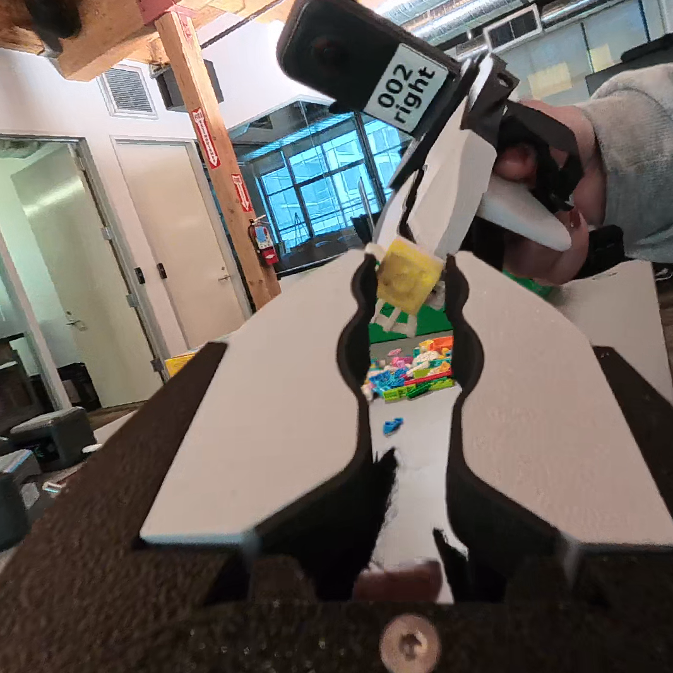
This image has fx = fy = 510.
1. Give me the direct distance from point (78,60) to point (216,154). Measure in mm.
1543
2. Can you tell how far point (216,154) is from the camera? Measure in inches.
155.1
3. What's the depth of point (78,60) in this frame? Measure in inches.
171.0
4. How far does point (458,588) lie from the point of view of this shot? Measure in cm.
21.9
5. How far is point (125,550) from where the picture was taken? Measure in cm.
6.8
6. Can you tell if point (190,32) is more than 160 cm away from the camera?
yes
